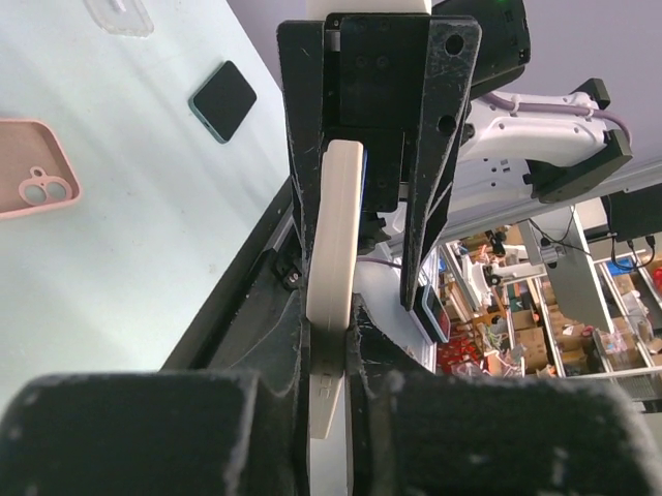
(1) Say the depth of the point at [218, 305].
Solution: 465 millimeters.
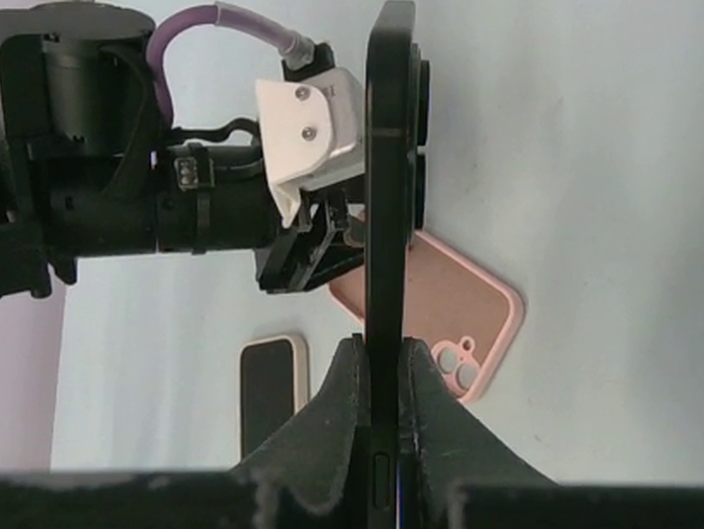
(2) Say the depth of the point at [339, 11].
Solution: 533 millimeters.
